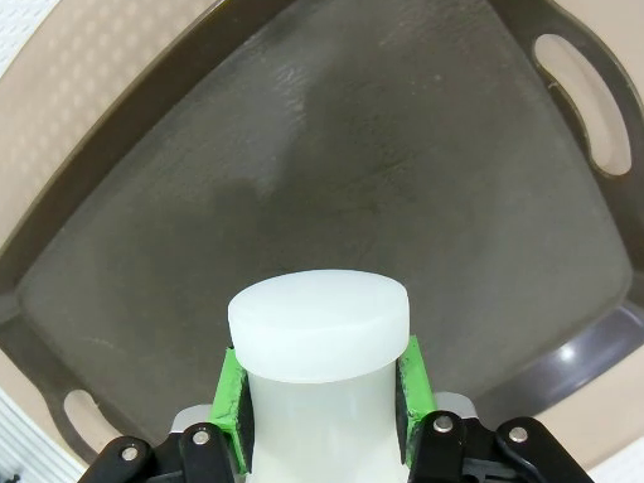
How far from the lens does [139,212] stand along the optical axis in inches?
9.70

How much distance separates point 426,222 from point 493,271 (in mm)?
50

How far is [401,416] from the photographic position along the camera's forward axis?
0.379 feet

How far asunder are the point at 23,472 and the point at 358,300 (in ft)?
2.563

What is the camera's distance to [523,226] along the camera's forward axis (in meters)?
0.235

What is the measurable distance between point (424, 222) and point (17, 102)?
25.4cm

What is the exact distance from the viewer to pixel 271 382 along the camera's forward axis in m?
0.115

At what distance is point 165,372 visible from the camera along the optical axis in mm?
285

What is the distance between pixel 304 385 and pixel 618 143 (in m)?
0.212

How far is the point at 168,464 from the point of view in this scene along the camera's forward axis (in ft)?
0.311

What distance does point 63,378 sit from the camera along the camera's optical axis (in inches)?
11.37

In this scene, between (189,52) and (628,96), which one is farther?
(189,52)

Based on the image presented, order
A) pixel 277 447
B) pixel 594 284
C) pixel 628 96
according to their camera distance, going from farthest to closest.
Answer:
1. pixel 594 284
2. pixel 628 96
3. pixel 277 447

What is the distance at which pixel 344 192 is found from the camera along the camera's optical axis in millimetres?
235

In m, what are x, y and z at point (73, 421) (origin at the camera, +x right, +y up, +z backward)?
(-0.185, -0.132, -0.286)

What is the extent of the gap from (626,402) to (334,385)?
0.976ft

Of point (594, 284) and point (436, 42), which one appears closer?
point (436, 42)

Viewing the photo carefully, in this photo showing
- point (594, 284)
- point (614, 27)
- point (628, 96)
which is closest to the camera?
point (628, 96)

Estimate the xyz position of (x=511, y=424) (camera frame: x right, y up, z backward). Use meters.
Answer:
(0.044, -0.042, -0.095)

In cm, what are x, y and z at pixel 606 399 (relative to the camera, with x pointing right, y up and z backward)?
(21.2, -11.4, -27.8)

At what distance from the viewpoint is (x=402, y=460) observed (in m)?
0.116
